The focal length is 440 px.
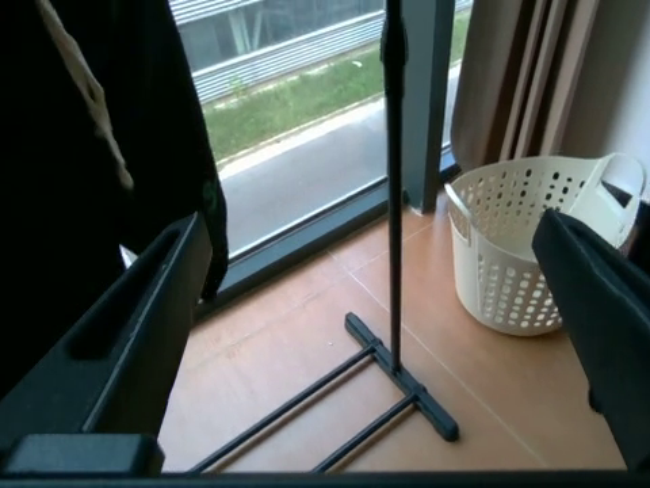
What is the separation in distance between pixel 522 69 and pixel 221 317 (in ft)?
3.536

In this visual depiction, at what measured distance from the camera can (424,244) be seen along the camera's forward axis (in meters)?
1.342

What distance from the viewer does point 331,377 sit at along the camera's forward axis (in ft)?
3.430

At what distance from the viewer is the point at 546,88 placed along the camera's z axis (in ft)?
4.039

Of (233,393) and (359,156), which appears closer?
(233,393)

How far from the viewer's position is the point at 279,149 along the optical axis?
1.193m

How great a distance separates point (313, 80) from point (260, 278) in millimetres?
549

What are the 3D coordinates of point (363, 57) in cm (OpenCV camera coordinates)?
(10.3, -49.1, 115.6)

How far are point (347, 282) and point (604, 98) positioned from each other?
0.901 meters

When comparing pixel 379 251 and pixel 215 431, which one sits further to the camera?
pixel 379 251

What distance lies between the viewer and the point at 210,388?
1042mm

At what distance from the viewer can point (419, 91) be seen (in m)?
1.211

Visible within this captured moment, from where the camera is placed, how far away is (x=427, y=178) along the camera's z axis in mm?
1362

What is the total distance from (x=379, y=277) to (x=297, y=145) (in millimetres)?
434

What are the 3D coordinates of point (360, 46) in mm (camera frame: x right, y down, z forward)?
(94, -511, 1137)

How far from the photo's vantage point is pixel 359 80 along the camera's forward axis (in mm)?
1190

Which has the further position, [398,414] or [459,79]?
[459,79]

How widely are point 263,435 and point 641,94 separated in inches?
50.78

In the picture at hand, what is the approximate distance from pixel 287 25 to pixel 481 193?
0.622 m

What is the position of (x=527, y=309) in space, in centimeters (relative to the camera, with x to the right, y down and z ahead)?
(47.3, 15.3, 100.7)

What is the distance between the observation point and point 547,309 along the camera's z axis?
101.7cm
